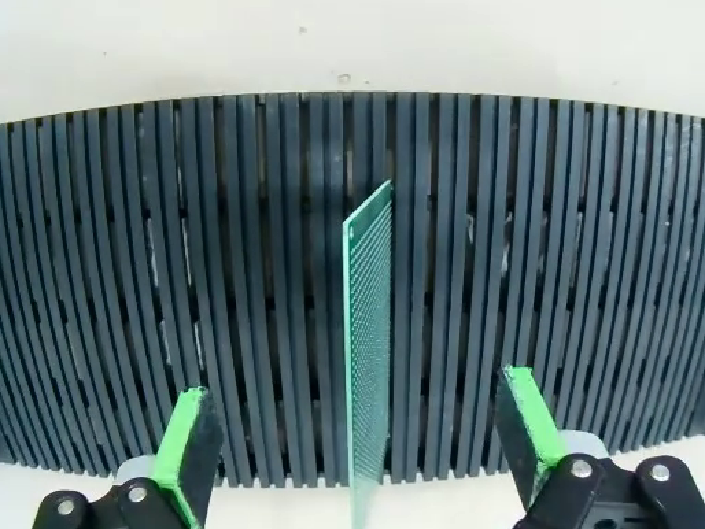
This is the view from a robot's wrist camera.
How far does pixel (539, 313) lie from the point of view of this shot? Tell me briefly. 8.0 inches from the camera.
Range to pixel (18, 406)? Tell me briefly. Its depth is about 8.2 inches.
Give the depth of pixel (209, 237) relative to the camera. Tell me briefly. About 7.5 inches.
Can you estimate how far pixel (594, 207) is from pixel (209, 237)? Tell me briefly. About 6.2 inches apart.
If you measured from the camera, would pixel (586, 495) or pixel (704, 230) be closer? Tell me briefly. It looks like pixel (586, 495) is nearer.
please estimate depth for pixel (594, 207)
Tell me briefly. About 7.4 inches.
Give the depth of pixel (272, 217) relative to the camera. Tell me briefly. Close to 7.3 inches.
